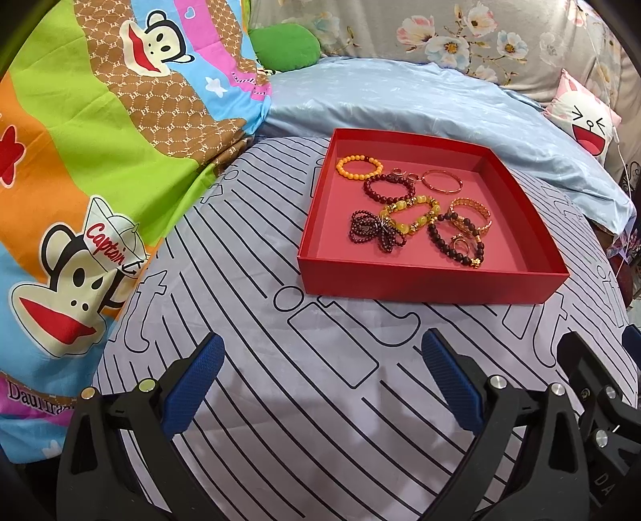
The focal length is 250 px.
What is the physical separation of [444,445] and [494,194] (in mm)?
310

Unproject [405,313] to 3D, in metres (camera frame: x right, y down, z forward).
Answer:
(0.068, 0.043, 0.187)

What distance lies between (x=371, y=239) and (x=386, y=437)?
0.175 m

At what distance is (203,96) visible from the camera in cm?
35.9

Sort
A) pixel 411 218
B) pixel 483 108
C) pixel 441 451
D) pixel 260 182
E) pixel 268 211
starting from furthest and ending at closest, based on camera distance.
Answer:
pixel 483 108 > pixel 260 182 > pixel 268 211 > pixel 411 218 > pixel 441 451

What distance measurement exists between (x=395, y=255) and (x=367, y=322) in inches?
2.89

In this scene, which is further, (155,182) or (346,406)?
(155,182)

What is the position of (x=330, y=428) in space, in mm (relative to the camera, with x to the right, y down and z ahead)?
(7, 114, 139)

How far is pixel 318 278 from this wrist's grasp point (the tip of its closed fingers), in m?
0.055

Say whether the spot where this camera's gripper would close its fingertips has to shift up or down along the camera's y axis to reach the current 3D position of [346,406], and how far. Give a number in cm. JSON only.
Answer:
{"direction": "down", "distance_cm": 6.6}

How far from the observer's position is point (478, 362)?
0.154 m

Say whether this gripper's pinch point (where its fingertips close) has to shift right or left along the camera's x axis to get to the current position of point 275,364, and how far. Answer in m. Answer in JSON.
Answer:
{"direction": "left", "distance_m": 0.033}

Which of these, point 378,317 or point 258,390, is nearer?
point 258,390

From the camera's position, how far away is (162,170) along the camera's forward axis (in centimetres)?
29.3

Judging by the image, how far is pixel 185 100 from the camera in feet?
1.082

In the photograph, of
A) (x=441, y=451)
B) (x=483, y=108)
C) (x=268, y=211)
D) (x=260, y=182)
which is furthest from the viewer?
(x=483, y=108)

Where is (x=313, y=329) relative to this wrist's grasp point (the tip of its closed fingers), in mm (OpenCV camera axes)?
(-5, 18, 55)

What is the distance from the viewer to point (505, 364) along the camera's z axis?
147 mm

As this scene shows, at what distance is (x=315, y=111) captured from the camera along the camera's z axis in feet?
1.425

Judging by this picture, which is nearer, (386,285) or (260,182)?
(386,285)

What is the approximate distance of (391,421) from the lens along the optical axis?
13.8 cm

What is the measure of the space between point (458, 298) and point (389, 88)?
0.608 m

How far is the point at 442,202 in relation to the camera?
0.269 m

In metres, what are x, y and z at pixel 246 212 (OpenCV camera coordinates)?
(-0.087, -0.057, 0.279)

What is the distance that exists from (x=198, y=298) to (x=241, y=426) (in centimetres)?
12.2

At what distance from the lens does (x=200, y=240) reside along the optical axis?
0.254 m

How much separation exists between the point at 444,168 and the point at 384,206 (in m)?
0.154
